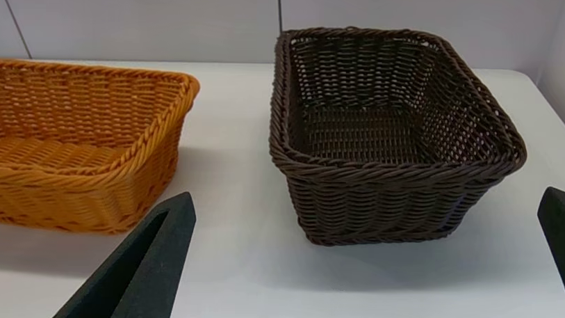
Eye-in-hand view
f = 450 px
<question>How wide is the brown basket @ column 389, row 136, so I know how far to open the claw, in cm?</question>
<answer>Around 19.7 centimetres.</answer>
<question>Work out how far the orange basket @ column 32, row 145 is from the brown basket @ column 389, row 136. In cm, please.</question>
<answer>Around 40.8 centimetres.</answer>
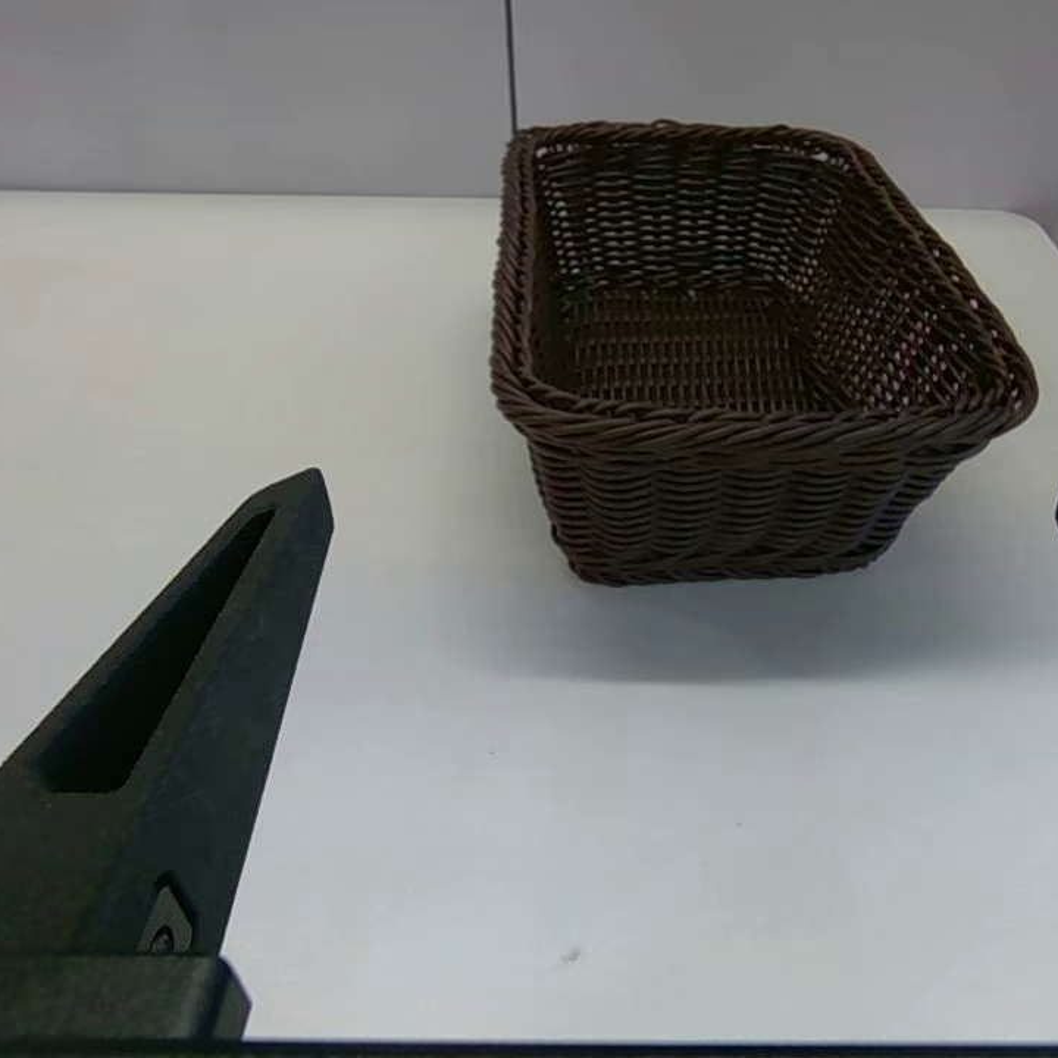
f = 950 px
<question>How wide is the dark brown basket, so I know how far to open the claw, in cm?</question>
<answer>Around 19.7 centimetres.</answer>
